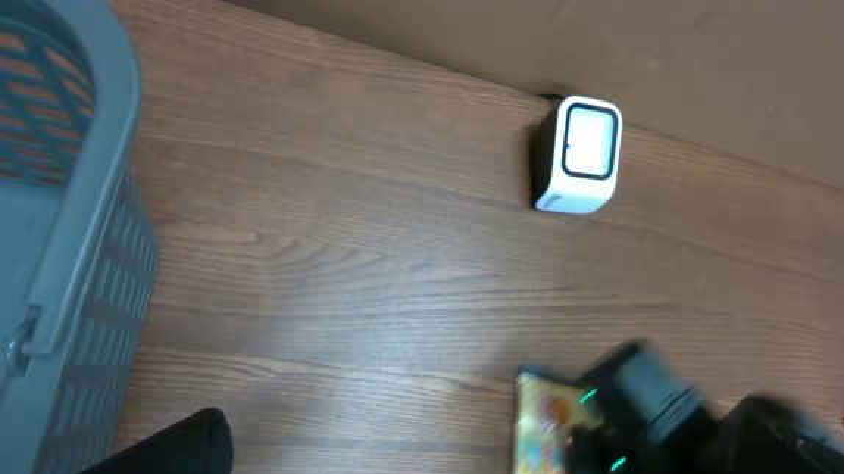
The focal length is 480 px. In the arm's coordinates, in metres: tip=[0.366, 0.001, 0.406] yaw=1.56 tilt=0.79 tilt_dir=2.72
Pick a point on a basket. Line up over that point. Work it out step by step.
Basket: at (77, 230)
Going straight down, the gripper lands at: (312, 396)
Offset right in the image ≈ -0.119 m
Offset up in the image ≈ 0.070 m
Image right, in the arm's axes = (cos(yaw), sin(yaw)) = (cos(1.56), sin(1.56)) = (0.011, 1.000)
Image up, in the arm's axes = (-sin(yaw), cos(yaw)) = (-1.000, 0.011)
Move = offset right * image right + offset up * image up = -0.119 * (0.011, 1.000) + 0.070 * (-1.000, 0.011) = (-0.071, -0.118) m
Target = tip + move = (0.366, 0.001) + (-0.071, -0.118) = (0.295, -0.117) m
Length of the move = sqrt((-0.071)^2 + (-0.118)^2) = 0.138 m
Already lined up (within 0.02 m)? 0.138 >= 0.02, so no
